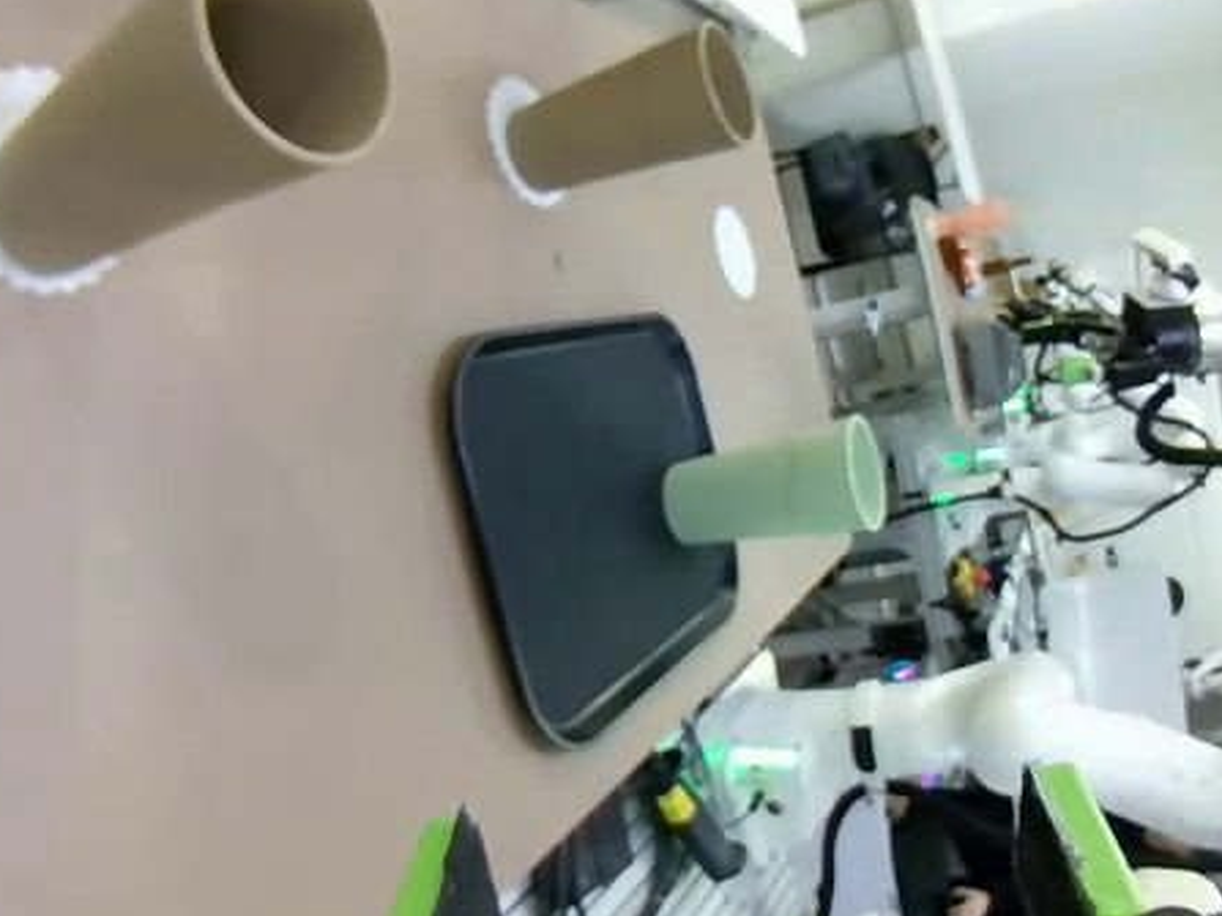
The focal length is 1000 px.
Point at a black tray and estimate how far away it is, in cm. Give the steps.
Position in the image: (572, 416)
Opposite edges: (553, 328), (640, 693)
Size in pixels = sqrt((640 - 553)^2 + (693 - 328)^2) = 375 px
Actual size ≈ 26.0 cm
Distance = focal length * actual size / size in pixels = 1000 * 26.0 / 375 = 69.3 cm
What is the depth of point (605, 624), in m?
0.670
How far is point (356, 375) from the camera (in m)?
0.493
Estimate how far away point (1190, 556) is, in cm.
427.2
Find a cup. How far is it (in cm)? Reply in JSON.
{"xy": [214, 83], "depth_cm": 23.8}
